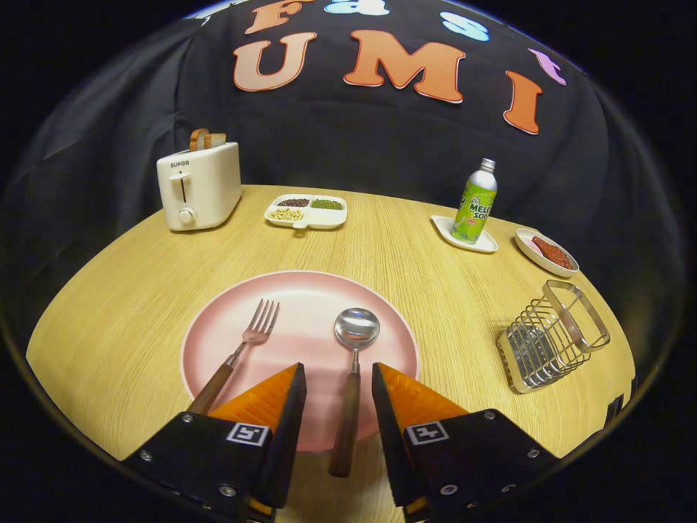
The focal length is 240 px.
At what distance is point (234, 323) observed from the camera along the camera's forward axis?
0.209 m

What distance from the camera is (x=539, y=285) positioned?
0.351 m

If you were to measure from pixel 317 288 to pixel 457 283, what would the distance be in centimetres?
20.8

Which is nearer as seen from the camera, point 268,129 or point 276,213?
point 276,213

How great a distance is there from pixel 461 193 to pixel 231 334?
0.753 meters

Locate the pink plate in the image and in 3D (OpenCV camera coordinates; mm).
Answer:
[304, 341], at (-41, 86, 208)

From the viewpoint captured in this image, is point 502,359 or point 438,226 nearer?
point 502,359

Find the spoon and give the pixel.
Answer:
[351,378]

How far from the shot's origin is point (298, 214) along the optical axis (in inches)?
17.21

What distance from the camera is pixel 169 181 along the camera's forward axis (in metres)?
0.295

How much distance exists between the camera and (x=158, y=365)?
15.1 cm

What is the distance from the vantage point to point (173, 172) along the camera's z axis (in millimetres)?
288

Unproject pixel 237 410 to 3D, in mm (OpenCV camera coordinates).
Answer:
(-50, 77, 79)

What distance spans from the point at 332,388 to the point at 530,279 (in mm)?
430

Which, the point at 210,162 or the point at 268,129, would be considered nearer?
the point at 210,162

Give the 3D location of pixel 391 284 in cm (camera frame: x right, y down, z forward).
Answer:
(5.7, 3.4, 30.9)

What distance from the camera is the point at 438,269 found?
357 millimetres

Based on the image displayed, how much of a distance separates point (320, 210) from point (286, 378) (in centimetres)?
39.6

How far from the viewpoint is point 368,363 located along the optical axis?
19.4 centimetres
